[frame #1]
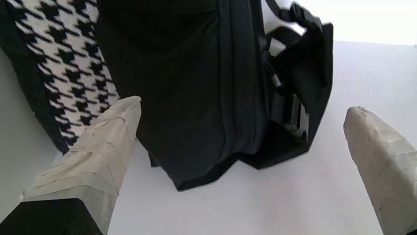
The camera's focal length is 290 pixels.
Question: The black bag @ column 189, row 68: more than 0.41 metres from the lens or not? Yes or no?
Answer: No.

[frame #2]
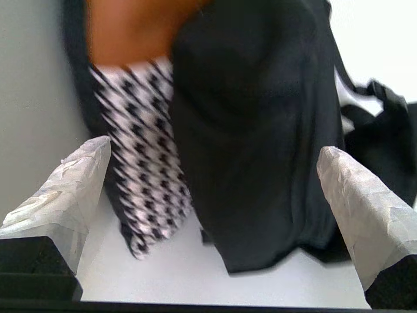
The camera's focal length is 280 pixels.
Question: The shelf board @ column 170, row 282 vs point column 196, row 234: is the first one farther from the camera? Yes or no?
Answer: No.

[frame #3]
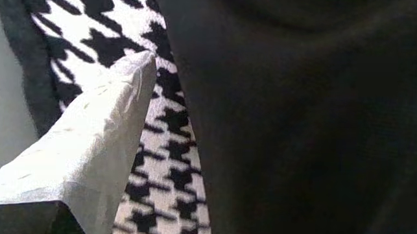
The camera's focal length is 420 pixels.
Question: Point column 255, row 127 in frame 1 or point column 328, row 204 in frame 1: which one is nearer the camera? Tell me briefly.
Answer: The closer one is point column 255, row 127 in frame 1.

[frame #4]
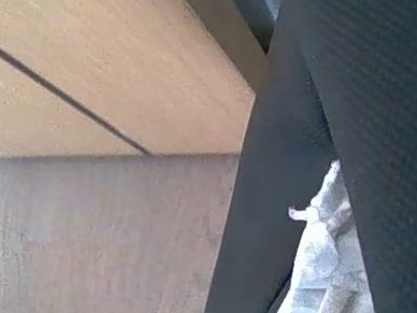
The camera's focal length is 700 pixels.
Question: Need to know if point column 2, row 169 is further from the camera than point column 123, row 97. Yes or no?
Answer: Yes.

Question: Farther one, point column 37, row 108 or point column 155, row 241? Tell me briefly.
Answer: Point column 155, row 241 is further away.

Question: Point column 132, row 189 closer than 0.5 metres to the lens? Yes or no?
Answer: No.

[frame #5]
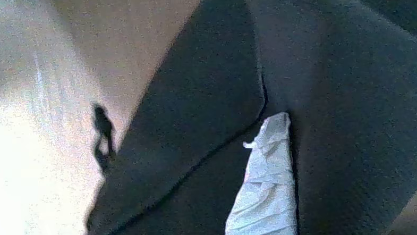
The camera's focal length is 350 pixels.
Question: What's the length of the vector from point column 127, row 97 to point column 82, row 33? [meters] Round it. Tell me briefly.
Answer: Somewhere around 0.09 metres.

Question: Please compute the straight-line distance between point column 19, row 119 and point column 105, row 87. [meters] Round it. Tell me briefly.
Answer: Approximately 0.10 metres.

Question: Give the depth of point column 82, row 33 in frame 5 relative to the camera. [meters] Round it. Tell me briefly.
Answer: Approximately 0.44 metres.

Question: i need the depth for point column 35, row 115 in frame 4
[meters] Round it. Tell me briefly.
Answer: Approximately 0.62 metres.

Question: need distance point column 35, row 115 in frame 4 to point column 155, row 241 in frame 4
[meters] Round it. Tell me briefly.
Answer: Roughly 0.17 metres in a straight line.

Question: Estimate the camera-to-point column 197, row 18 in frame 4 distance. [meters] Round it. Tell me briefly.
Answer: It's 0.42 metres away.

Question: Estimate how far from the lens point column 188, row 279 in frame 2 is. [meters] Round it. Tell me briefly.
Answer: It's about 0.29 metres away.

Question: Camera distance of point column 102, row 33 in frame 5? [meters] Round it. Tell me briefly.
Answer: 0.45 metres from the camera.

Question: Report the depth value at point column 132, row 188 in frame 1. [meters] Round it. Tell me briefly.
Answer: I'd estimate 0.34 metres.

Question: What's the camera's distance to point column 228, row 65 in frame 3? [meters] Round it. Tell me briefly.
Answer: I'd estimate 0.10 metres.

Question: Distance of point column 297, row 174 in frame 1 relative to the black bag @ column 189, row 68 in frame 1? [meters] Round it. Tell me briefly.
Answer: That's roughly 0.23 metres.

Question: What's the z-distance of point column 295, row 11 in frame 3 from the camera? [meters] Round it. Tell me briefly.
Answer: 0.10 metres, roughly.

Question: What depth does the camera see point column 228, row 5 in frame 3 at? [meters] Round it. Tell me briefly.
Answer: I'd estimate 0.10 metres.

